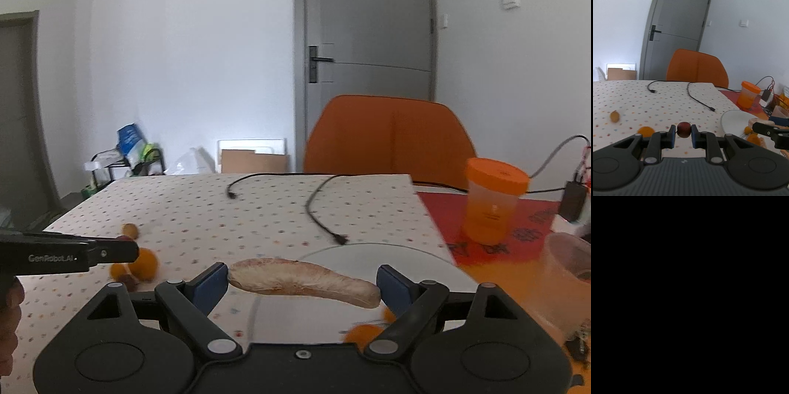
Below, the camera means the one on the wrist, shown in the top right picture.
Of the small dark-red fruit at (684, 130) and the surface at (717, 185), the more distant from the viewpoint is the small dark-red fruit at (684, 130).
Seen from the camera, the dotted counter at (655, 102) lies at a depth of 332 millimetres.
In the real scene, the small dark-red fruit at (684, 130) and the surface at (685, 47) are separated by 1657 millimetres, point to point.
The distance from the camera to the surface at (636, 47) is 1303 millimetres.
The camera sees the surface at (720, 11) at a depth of 1139 millimetres.
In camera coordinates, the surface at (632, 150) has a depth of 63 millimetres.
